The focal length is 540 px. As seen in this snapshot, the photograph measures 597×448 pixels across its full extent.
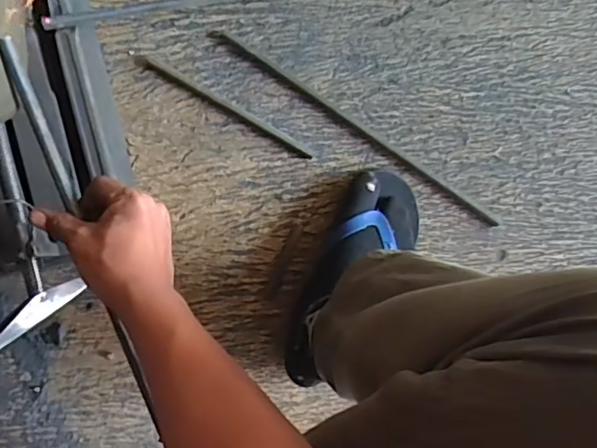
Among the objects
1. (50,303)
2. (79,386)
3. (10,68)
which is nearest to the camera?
(10,68)

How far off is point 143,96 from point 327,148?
0.225 metres

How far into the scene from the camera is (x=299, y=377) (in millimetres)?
578

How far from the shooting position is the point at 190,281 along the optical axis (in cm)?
62.8

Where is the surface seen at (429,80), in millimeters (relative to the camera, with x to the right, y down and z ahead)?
(162, -178, 669)

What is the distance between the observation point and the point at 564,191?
680mm

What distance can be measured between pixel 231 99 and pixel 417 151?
0.234 m

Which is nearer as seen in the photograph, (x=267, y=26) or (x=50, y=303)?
(x=50, y=303)

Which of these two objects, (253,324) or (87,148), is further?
(253,324)

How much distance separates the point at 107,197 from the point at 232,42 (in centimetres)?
31.1

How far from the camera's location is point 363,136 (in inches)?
25.93

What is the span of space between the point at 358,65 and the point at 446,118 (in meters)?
0.127

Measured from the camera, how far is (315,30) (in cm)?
65.6

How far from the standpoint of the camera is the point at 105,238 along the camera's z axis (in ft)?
1.300

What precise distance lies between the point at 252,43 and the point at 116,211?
0.328 meters

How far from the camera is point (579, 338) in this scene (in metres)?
0.223

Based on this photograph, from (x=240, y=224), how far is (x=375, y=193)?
0.532 ft

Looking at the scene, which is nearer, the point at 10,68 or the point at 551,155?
the point at 10,68

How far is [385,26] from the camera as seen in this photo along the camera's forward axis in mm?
667

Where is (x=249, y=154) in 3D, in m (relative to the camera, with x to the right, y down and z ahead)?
(-0.058, -0.083, 0.642)

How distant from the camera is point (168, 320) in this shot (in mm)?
349

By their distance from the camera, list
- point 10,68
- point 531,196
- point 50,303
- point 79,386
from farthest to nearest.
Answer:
point 531,196 > point 79,386 > point 50,303 > point 10,68

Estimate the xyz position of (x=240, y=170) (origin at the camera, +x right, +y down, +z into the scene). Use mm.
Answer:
(-69, -63, 641)
